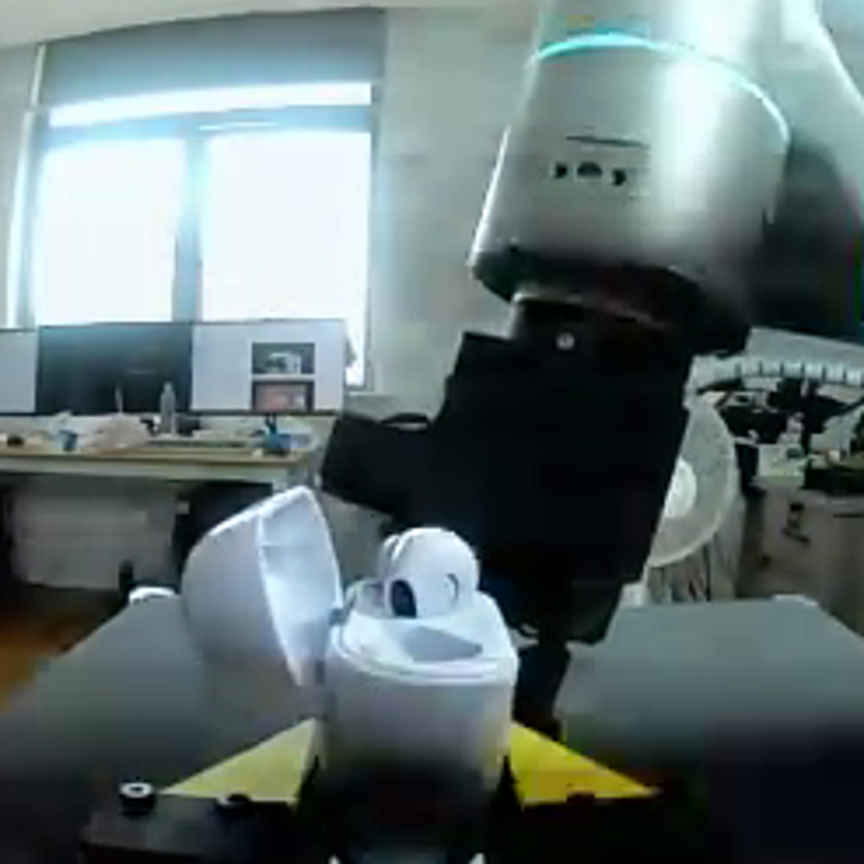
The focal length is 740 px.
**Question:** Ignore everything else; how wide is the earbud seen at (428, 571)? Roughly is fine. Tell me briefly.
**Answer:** Measured across, the earbud seen at (428, 571) comes to 15mm.

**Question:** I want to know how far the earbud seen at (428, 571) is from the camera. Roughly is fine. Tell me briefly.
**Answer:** Seen from the camera, the earbud seen at (428, 571) lies at a depth of 104mm.

